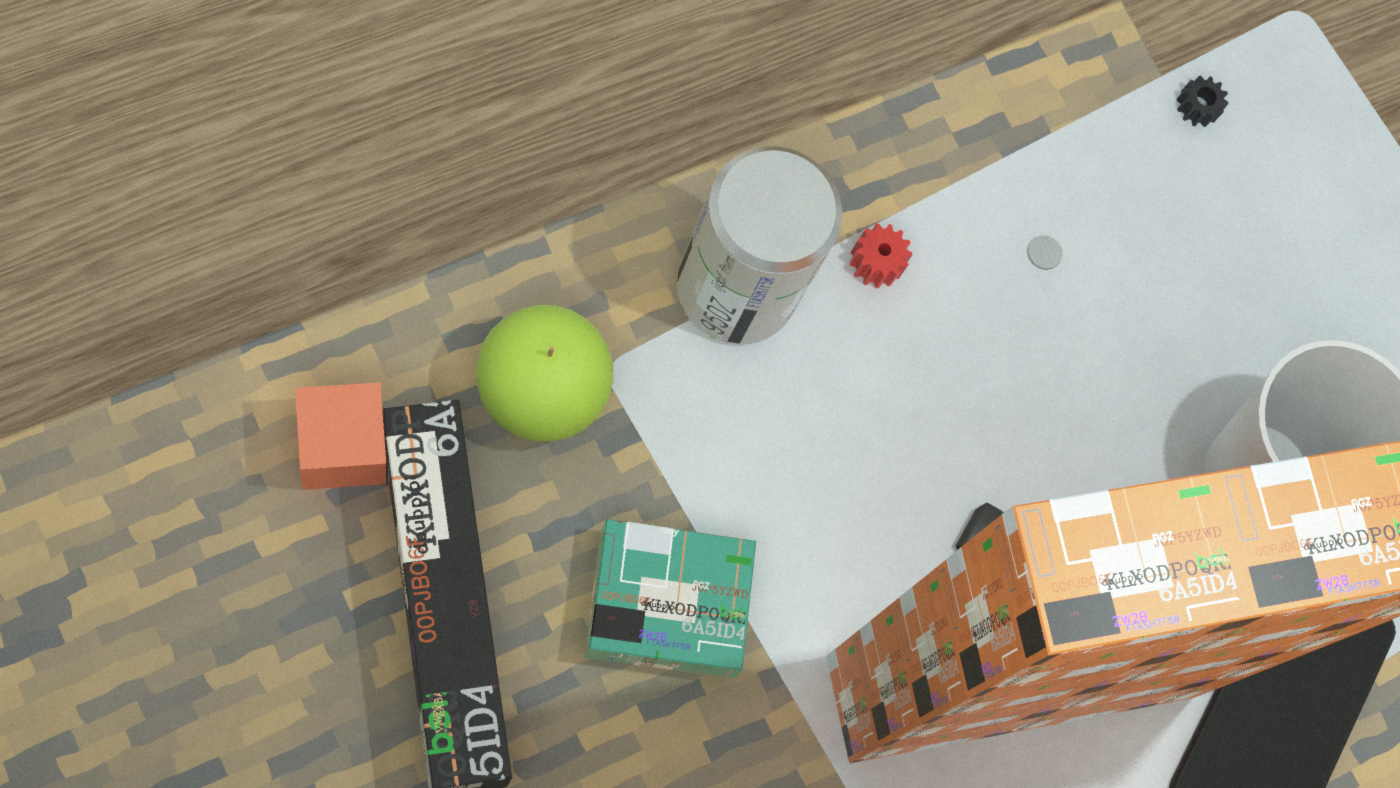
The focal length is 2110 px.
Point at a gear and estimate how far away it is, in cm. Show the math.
Position in the image: (880, 255)
Edge pixels: (863, 280), (898, 231)
Span in pixels = √((898 - 863)² + (280 - 231)²) = 60 px
Physical span ≈ 3.2 cm
Distance = focal length · physical span / span in pixels = 2110 · 3.2 / 60 = 112.5 cm
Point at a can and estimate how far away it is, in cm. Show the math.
Position in the image: (758, 244)
Edge pixels: (699, 217), (815, 275)
Span in pixels = √((815 - 699)² + (275 - 217)²) = 130 px
Physical span ≈ 6.3 cm
Distance = focal length · physical span / span in pixels = 2110 · 6.3 / 130 = 102.3 cm
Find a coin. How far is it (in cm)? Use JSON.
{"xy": [1044, 252], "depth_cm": 117.0}
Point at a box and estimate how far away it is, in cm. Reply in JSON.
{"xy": [1126, 601], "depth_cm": 76.7}
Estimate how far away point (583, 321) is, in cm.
106.6
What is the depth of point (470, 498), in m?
1.041
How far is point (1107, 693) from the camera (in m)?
0.972
